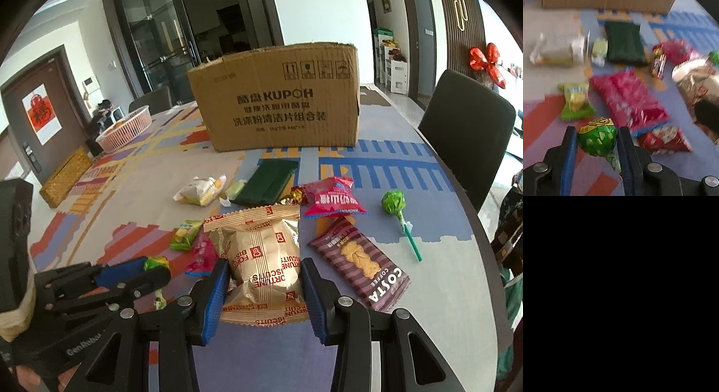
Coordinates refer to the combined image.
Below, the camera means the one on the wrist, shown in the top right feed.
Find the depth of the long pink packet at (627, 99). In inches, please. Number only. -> 6.9
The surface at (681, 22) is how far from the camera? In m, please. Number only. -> 0.337
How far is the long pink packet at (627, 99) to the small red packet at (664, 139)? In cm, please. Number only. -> 5.0
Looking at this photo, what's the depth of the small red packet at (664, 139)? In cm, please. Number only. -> 16.3
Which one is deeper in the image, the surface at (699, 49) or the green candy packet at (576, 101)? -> surface at (699, 49)
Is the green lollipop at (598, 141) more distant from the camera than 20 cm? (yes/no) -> no
